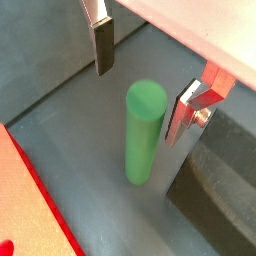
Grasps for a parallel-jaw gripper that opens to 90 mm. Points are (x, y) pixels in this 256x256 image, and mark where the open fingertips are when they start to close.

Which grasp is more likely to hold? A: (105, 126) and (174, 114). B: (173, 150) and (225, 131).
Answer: A

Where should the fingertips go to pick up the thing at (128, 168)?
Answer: [[115, 121], [171, 135]]

